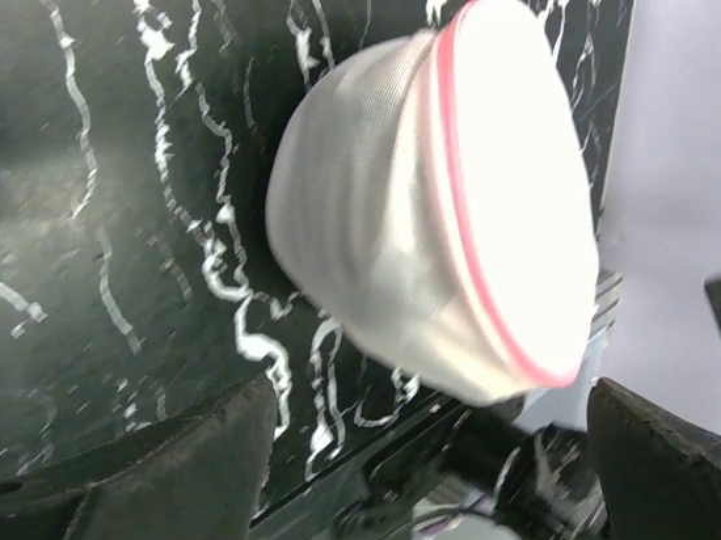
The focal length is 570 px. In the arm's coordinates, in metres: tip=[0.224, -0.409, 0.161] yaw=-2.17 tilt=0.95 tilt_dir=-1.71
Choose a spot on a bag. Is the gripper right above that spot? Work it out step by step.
Bag: pixel (430, 235)
Spot straight below the gripper: (157, 256)
Offset right in the picture ≈ 0.042 m
Offset up in the picture ≈ 0.022 m
Picture right, in the arm's axes = (cos(yaw), sin(yaw)) = (cos(-2.17), sin(-2.17)) = (-0.564, -0.826)
Picture up, in the arm's axes = (-sin(yaw), cos(yaw)) = (0.826, -0.564)
Move = offset right · picture right + offset up · picture up = 0.042 · (-0.564, -0.826) + 0.022 · (0.826, -0.564) = (-0.006, -0.047) m
New position = tip + move = (0.224, -0.409) + (-0.006, -0.047) = (0.218, -0.456) m
Distance to move = √((-0.006)² + (-0.047)²) = 0.047 m
Lined up (within 0.02 m)? 0.047 ≥ 0.02, so no
